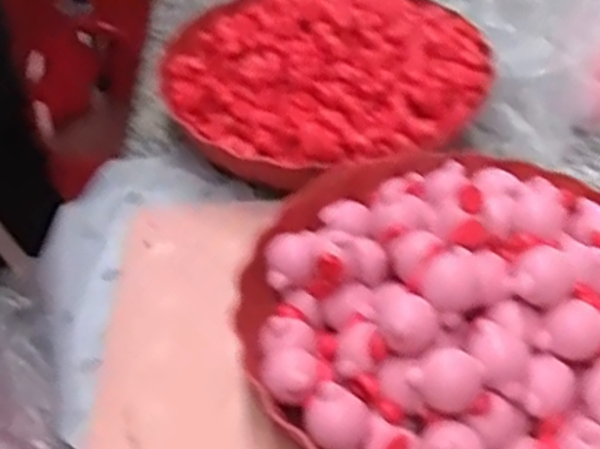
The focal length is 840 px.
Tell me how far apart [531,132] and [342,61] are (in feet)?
0.47

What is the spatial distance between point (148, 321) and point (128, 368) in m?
0.03

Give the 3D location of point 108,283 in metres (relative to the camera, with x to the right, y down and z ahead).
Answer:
(-0.119, 0.037, 0.528)

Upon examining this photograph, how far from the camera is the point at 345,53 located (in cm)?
58.8

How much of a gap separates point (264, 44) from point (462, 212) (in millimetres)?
225

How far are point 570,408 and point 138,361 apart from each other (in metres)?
0.24

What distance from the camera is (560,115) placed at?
601 millimetres

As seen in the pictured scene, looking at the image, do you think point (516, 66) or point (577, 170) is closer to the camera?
point (577, 170)

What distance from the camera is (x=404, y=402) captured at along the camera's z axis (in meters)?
0.40

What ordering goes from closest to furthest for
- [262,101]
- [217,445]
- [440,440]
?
1. [440,440]
2. [217,445]
3. [262,101]

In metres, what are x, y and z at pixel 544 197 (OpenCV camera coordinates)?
(0.131, -0.014, 0.446)

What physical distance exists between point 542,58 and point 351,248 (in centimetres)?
29.8

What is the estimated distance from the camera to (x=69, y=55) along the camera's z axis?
183.0 cm

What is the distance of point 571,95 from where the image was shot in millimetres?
595

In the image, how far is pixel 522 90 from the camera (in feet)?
2.06

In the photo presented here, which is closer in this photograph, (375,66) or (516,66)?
(375,66)

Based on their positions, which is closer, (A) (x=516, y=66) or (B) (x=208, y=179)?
(B) (x=208, y=179)

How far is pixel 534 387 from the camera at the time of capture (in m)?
0.40

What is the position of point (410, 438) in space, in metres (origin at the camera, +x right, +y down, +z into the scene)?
(0.050, 0.098, 0.378)

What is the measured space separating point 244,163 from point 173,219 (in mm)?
63

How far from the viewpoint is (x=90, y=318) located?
0.51 m

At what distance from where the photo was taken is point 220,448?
43.5 cm

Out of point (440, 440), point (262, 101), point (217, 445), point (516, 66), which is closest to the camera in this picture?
point (440, 440)
